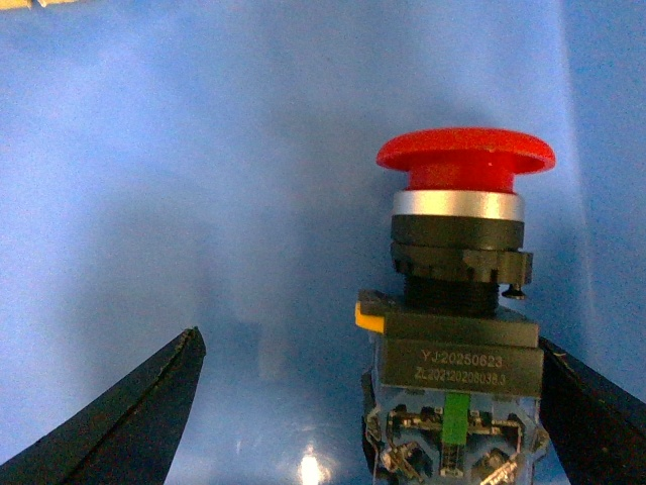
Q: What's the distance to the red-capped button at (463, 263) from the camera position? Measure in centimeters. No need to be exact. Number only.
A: 8
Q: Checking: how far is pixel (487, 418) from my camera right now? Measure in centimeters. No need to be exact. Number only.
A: 8
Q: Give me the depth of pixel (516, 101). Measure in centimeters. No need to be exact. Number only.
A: 11
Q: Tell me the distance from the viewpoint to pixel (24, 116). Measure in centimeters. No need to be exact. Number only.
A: 12
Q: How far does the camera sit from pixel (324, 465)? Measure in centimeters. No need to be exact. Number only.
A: 11
